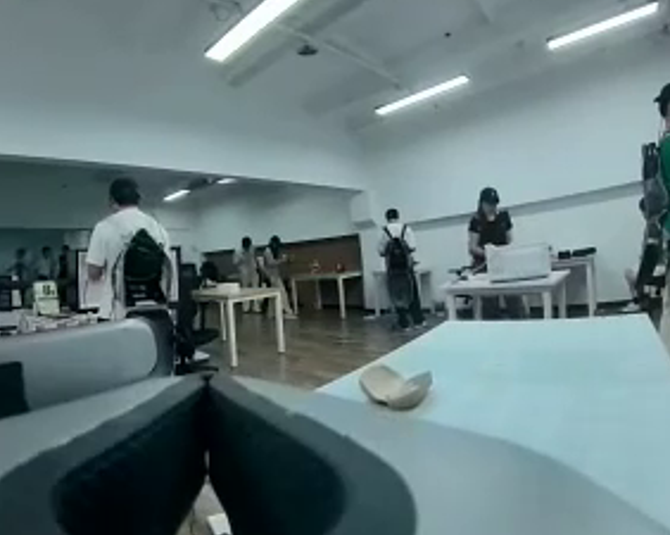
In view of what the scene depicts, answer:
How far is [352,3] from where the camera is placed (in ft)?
9.55

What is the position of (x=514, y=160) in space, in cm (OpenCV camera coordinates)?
(251.1, -135.3, 489.3)

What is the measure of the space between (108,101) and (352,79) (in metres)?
3.27

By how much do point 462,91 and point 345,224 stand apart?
9.559 ft

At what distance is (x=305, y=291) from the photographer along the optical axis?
6.77 m

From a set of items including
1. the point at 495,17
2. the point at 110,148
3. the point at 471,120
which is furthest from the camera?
the point at 471,120

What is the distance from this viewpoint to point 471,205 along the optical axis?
209.95 inches

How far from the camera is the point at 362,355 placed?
12.859 ft

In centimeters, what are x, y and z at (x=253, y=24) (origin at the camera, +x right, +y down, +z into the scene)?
(-49.5, -174.8, 220.1)

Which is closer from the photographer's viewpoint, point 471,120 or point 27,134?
point 27,134

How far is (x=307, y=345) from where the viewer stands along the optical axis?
4374 millimetres

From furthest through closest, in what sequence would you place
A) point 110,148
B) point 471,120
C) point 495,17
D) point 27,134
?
point 471,120
point 495,17
point 110,148
point 27,134

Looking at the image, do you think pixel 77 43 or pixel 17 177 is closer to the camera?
pixel 77 43

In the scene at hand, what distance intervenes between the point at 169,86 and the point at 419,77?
10.189ft

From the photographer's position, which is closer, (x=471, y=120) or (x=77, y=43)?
(x=77, y=43)

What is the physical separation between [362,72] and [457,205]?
235.3cm

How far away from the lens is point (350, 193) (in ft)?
21.15

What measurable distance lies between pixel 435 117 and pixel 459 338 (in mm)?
4901

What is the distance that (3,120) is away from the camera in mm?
2010

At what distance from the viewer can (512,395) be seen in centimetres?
80.3

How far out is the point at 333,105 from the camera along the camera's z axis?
4.97 meters

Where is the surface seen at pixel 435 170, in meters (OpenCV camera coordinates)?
(1.581, -1.429, 5.565)

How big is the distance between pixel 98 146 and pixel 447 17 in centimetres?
399.3
